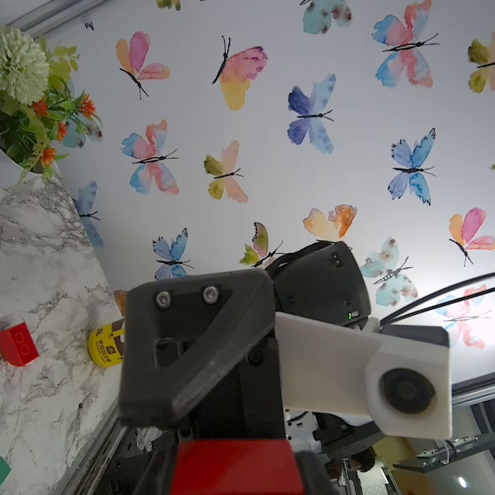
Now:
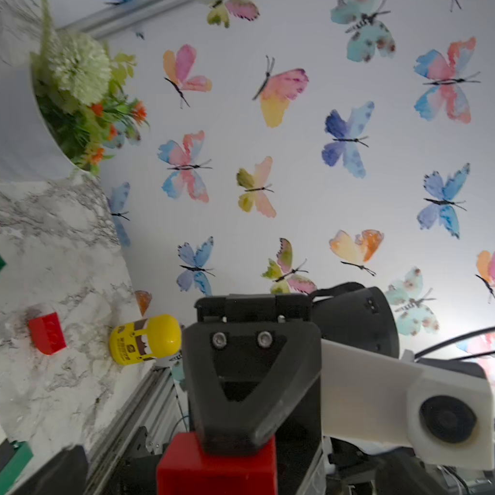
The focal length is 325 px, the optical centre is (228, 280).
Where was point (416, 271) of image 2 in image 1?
[391, 242]
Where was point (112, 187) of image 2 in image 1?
[78, 188]
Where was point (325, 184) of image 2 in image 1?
[293, 163]
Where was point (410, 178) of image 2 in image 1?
[378, 149]
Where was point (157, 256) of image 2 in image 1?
[132, 253]
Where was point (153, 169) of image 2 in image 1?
[118, 165]
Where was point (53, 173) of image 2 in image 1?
[1, 179]
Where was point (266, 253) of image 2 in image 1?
[241, 240]
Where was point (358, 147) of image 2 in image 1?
[323, 122]
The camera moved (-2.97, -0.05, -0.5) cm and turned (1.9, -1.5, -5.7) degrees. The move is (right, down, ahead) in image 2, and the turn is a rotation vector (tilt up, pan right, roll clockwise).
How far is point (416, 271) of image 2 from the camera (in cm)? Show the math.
Match in image 1: (391, 242)
Lens distortion: small
Corrected for the turn = (391, 242) rotated by (-1.9, 1.5, 5.7) degrees = (404, 269)
Shift in x = 404 - 416 = -12 px
Pixels from centre = 404 - 228 = 176 px
Depth = (focal length × move right - pixels from centre × move ahead) / shift = (325 × (-2.97) - 176 × (-0.5)) / (-12) = (-965.25 - (-88)) / (-12) = -877.25 / (-12) = 73.1 cm
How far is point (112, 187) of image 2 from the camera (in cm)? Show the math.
Match in image 1: (78, 188)
Lens distortion: small, but non-square pixels can throw off triangulation
Estimated depth ≈ 77.2 cm
